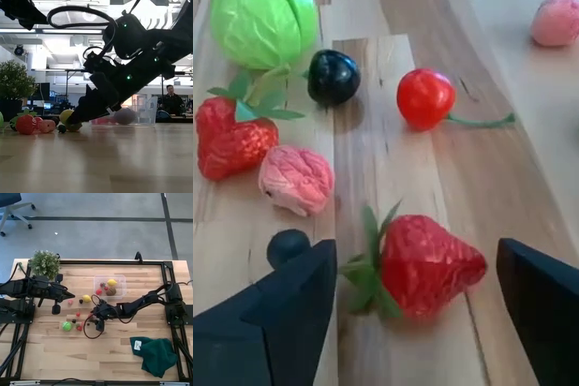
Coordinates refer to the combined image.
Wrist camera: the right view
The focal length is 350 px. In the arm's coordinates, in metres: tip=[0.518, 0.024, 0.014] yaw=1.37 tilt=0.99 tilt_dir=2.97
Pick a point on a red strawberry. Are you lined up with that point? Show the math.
Red strawberry: at (430, 266)
Spot straight below the gripper: (421, 252)
Gap right in the picture ≈ 0.002 m
Gap up in the picture ≈ -0.007 m
Picture right, in the arm's axes = (cos(yaw), sin(yaw)) = (cos(1.37), sin(1.37)) = (0.199, 0.980)
Picture up, in the arm's axes = (-sin(yaw), cos(yaw)) = (-0.980, 0.199)
Move = gap right · picture right + gap up · picture up = 0.002 · (0.199, 0.980) + (-0.007) · (-0.980, 0.199) = (0.007, 0.001) m
New position = tip + move = (0.518, 0.024) + (0.007, 0.001) = (0.525, 0.025) m
Length of the move = √(0.007² + 0.001²) = 0.007 m
Lined up (within 0.02 m)? 0.007 < 0.02, so yes
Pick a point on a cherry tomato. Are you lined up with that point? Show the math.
Cherry tomato: at (426, 96)
Spot straight below the gripper: (421, 252)
Gap right in the picture ≈ 0.006 m
Gap up in the picture ≈ 0.070 m
Picture right, in the arm's axes = (cos(yaw), sin(yaw)) = (cos(1.37), sin(1.37)) = (0.199, 0.980)
Picture up, in the arm's axes = (-sin(yaw), cos(yaw)) = (-0.980, 0.199)
Move = gap right · picture right + gap up · picture up = 0.006 · (0.199, 0.980) + 0.070 · (-0.980, 0.199) = (-0.067, 0.020) m
New position = tip + move = (0.518, 0.024) + (-0.067, 0.020) = (0.451, 0.044) m
Length of the move = √((-0.067)² + 0.020²) = 0.070 m
Lined up (within 0.02 m)? 0.070 ≥ 0.02, so no
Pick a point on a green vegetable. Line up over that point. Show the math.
Green vegetable: at (262, 30)
Spot straight below the gripper: (421, 252)
Gap right in the picture ≈ -0.067 m
Gap up in the picture ≈ 0.105 m
Picture right, in the arm's axes = (cos(yaw), sin(yaw)) = (cos(1.37), sin(1.37)) = (0.199, 0.980)
Picture up, in the arm's axes = (-sin(yaw), cos(yaw)) = (-0.980, 0.199)
Move = gap right · picture right + gap up · picture up = -0.067 · (0.199, 0.980) + 0.105 · (-0.980, 0.199) = (-0.116, -0.045) m
New position = tip + move = (0.518, 0.024) + (-0.116, -0.045) = (0.402, -0.021) m
Length of the move = √((-0.116)² + (-0.045)²) = 0.124 m
Lined up to begin with (within 0.02 m)? 0.124 ≥ 0.02, so no
